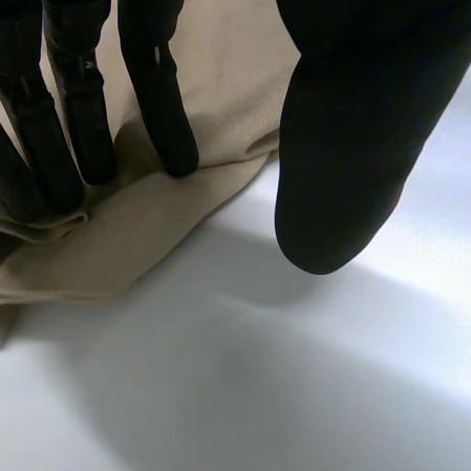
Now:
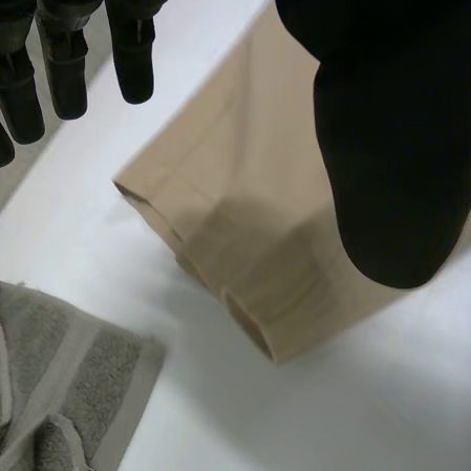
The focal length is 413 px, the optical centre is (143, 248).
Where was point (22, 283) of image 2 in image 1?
out of view
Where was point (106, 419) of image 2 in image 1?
out of view
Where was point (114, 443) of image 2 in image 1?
out of view
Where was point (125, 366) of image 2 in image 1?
out of view
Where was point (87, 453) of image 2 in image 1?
out of view
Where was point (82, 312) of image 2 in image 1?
out of view
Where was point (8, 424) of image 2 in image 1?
out of view
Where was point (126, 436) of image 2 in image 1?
out of view
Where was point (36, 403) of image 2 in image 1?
out of view
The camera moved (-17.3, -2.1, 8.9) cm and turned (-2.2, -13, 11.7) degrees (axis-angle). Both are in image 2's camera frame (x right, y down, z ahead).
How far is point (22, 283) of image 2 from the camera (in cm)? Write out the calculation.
Match in image 1: out of view, so can't triangulate
Depth ~ 41.8 cm
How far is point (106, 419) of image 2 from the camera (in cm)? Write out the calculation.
Match in image 1: out of view, so can't triangulate
Depth ~ 23.9 cm
